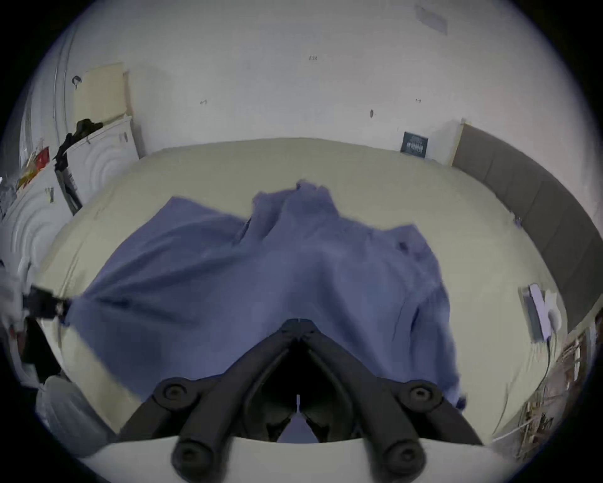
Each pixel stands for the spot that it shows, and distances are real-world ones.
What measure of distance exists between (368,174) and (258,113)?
0.75 metres

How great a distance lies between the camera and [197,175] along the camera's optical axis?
0.47m

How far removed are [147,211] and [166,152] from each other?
0.82m

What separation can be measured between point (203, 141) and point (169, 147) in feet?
1.03

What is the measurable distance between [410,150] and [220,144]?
43.94 inches

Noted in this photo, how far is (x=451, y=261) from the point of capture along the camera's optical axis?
0.26 meters

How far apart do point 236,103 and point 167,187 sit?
0.71m

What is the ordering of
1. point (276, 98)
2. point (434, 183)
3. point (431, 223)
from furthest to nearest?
point (276, 98), point (434, 183), point (431, 223)

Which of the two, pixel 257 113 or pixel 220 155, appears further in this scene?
pixel 257 113

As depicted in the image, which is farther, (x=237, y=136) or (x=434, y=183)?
(x=237, y=136)

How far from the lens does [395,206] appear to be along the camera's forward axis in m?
0.37

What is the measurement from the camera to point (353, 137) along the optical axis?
874 millimetres

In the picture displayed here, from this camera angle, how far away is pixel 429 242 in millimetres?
290

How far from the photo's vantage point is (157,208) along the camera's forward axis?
1.116 ft

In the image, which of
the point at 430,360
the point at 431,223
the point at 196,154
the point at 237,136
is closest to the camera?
the point at 430,360

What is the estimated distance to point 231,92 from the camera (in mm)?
718

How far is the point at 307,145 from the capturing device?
29.15 inches

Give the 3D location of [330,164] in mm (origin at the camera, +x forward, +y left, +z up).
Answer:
(539, -94, 251)

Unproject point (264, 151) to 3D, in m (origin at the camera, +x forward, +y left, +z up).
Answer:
(0.649, 0.148, 0.363)

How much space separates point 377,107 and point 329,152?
48.6cm

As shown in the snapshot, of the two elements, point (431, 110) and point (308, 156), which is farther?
point (431, 110)

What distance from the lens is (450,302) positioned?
20.3 centimetres

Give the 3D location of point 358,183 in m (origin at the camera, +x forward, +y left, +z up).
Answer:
(0.437, -0.150, 0.152)
